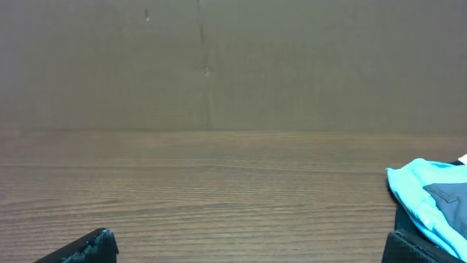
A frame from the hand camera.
1. How far ahead of the fingertips, along the gripper's axis, is the blue cloth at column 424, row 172? Give it in cm.
Estimated 31.1 cm.
2. gripper has to go right for the blue cloth? Yes or no?
Yes.
